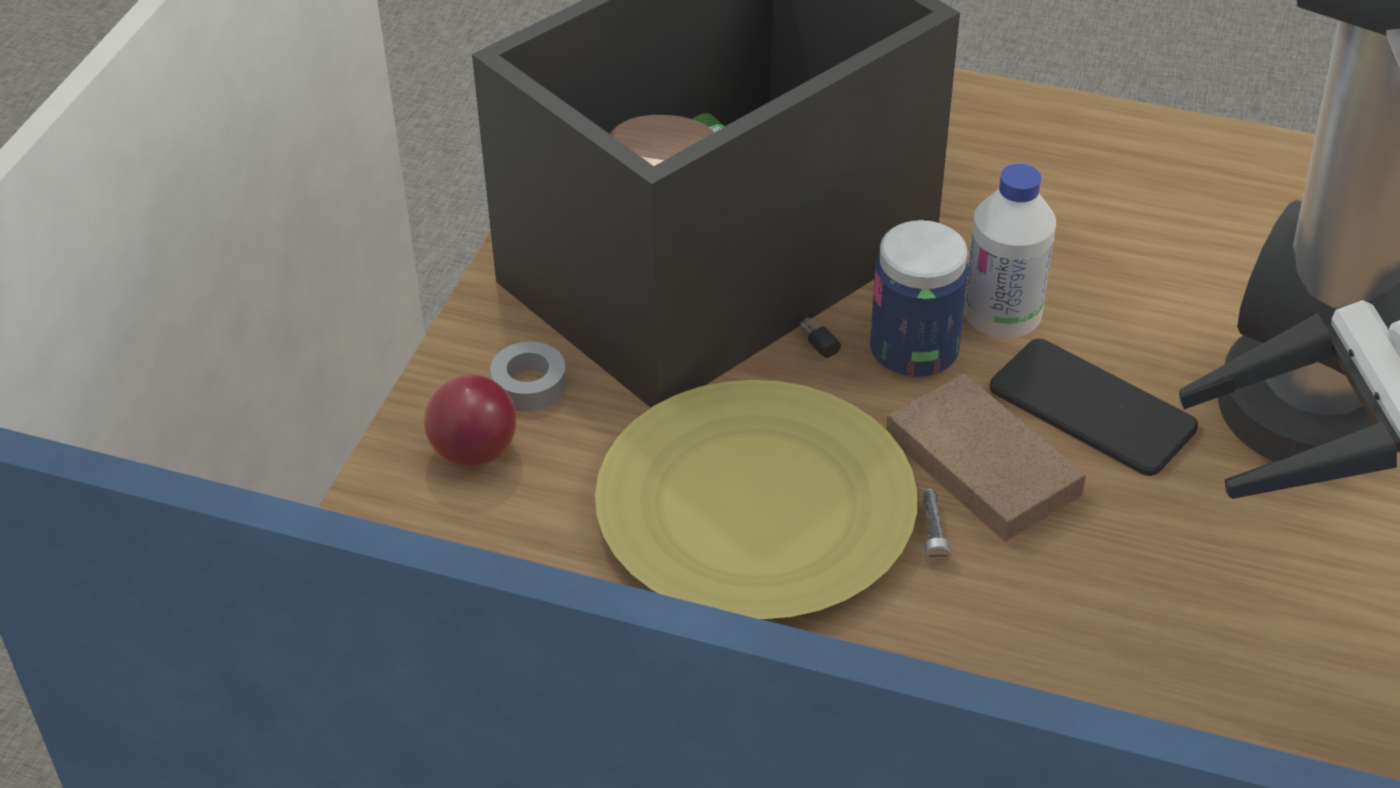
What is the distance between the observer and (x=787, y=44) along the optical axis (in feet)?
5.368

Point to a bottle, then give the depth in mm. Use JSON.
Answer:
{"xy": [1010, 256], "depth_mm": 1490}

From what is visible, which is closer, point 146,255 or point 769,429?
point 769,429

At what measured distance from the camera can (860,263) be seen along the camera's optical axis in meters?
1.570

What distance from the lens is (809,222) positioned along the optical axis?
1490 millimetres

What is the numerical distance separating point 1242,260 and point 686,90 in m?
0.469

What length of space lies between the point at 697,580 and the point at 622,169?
0.284m

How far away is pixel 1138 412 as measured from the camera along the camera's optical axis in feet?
4.849

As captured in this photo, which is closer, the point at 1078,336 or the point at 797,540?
the point at 797,540

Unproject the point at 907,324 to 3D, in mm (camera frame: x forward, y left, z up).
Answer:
(1474, -153, 51)

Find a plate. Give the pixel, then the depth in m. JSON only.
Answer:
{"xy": [756, 498], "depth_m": 1.426}

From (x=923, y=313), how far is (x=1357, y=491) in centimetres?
33.5

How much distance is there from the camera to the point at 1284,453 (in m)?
1.437

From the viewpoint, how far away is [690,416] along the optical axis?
147.3cm

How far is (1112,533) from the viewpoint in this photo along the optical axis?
1.405 m

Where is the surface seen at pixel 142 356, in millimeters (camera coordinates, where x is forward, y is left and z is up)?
(1686, 470, 32)

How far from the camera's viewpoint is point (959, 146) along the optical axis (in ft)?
5.637

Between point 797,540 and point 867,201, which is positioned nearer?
point 797,540

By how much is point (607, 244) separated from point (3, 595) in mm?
524
